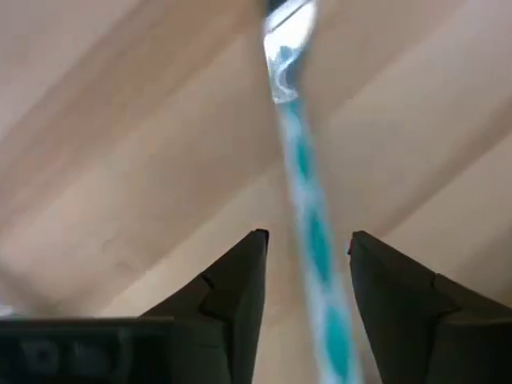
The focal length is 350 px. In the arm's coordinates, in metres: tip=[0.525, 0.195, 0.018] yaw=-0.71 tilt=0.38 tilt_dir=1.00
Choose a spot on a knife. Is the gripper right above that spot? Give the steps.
Knife: pixel (301, 171)
Spot straight below the gripper: (315, 241)
Offset right in the picture ≈ -0.005 m
Offset up in the picture ≈ 0.026 m
Picture right, in the arm's axes = (cos(yaw), sin(yaw)) = (cos(-0.71), sin(-0.71)) = (0.758, -0.652)
Picture up, in the arm's axes = (-sin(yaw), cos(yaw)) = (0.652, 0.758)
Move = offset right × picture right + offset up × picture up = -0.005 × (0.758, -0.652) + 0.026 × (0.652, 0.758) = (0.013, 0.023) m
Target = tip + move = (0.525, 0.195) + (0.013, 0.023) = (0.538, 0.218) m
Length of the move = √(0.013² + 0.023²) = 0.026 m
Lined up (within 0.02 m)? 0.026 ≥ 0.02, so no
